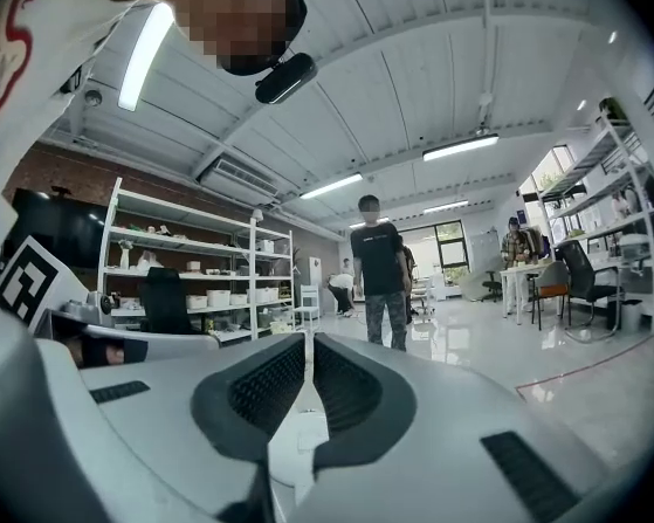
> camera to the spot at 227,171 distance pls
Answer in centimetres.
Approximately 234.6 cm
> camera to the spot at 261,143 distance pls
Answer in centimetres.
Approximately 210.5 cm
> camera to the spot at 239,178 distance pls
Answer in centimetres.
Approximately 253.4 cm
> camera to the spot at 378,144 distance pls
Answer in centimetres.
Approximately 244.8 cm
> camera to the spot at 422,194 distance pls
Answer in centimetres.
Approximately 424.2 cm
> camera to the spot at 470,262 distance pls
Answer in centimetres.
Approximately 453.6 cm
